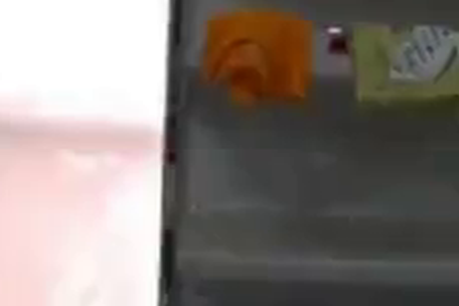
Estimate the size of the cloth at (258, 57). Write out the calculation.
True size ≈ 18.2 cm
Edges: (204, 57), (311, 57)
Size in pixels = 311 − 204 = 107 px
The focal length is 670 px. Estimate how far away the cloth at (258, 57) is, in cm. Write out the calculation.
Distance from the camera = focal length × true size ÷ size in pixels = 670 × 18.2 ÷ 107 = 114.0 cm
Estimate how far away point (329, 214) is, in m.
1.584
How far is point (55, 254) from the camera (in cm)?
175.5
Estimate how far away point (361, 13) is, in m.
1.530
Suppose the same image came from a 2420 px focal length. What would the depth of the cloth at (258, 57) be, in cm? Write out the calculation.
Distance from the camera = focal length × true size ÷ size in pixels = 2420 × 18.2 ÷ 107 = 411.6 cm
